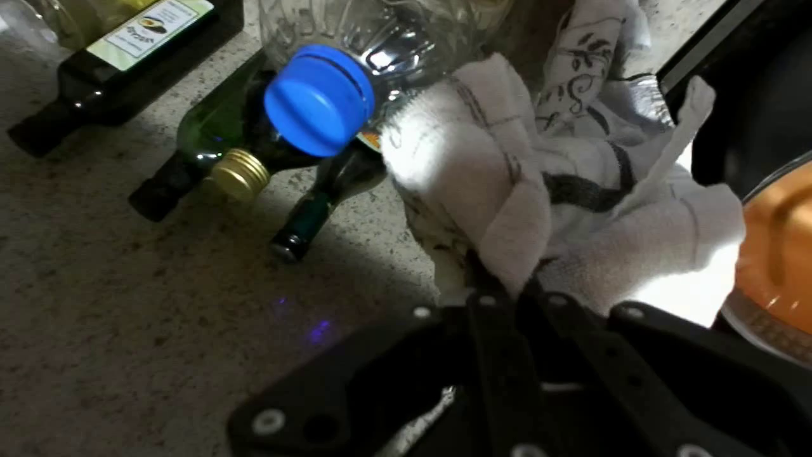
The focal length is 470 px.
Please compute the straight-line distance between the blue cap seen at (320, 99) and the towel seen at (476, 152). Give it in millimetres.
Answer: 71 millimetres.
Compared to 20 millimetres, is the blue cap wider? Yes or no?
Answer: Yes.
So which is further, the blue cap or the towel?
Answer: The blue cap.
